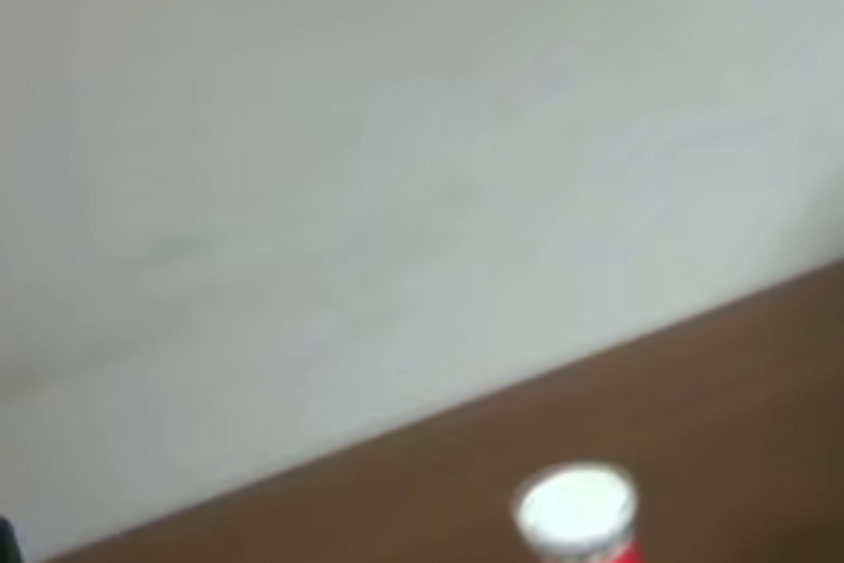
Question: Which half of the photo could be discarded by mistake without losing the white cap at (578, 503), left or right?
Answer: left

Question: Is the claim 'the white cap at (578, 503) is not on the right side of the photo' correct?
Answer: no

